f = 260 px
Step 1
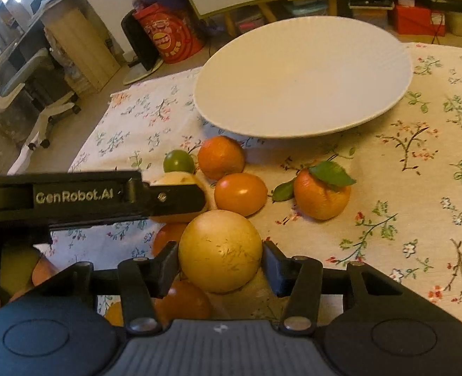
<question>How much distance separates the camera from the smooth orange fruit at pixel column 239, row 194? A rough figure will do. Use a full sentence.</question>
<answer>The camera is separated from the smooth orange fruit at pixel column 239, row 194 by 181 millimeters.</answer>
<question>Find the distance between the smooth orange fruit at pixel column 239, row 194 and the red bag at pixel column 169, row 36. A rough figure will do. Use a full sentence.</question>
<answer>The distance separating the smooth orange fruit at pixel column 239, row 194 and the red bag at pixel column 169, row 36 is roughly 1227 millimeters.</answer>
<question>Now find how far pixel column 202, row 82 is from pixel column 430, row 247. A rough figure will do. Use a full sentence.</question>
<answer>The segment joining pixel column 430, row 247 and pixel column 202, row 82 has a length of 244 millimeters.</answer>
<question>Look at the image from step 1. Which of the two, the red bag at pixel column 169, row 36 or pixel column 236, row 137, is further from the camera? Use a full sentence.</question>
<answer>From the camera's viewpoint, the farther of the red bag at pixel column 169, row 36 and pixel column 236, row 137 is the red bag at pixel column 169, row 36.</answer>
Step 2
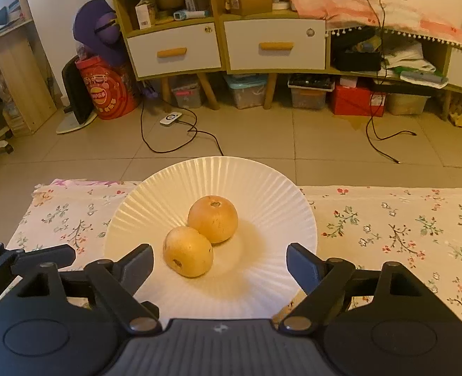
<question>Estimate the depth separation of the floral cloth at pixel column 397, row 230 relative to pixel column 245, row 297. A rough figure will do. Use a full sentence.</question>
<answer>The floral cloth at pixel column 397, row 230 sits deeper in the scene than pixel column 245, row 297, by 43 millimeters.</answer>
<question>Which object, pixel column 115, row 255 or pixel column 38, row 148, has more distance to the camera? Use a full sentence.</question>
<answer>Of the two, pixel column 115, row 255 and pixel column 38, row 148, the farther is pixel column 38, row 148.</answer>
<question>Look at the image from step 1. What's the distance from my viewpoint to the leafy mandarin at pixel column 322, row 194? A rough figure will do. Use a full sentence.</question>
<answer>From where the picture was taken, the leafy mandarin at pixel column 322, row 194 is about 153 millimeters away.</answer>
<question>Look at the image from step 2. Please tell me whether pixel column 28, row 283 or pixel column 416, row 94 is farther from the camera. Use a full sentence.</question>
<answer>Measured from the camera, the farther of pixel column 28, row 283 and pixel column 416, row 94 is pixel column 416, row 94.</answer>
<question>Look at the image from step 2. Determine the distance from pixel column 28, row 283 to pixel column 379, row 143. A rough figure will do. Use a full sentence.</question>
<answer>The actual distance between pixel column 28, row 283 and pixel column 379, row 143 is close to 1020 millimeters.</answer>
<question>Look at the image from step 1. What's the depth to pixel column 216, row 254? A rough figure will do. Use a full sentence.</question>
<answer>From the look of it, pixel column 216, row 254 is 125 millimeters from the camera.</answer>
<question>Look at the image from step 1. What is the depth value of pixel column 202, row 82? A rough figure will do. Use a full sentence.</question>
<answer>The image puts pixel column 202, row 82 at a depth of 250 millimeters.</answer>
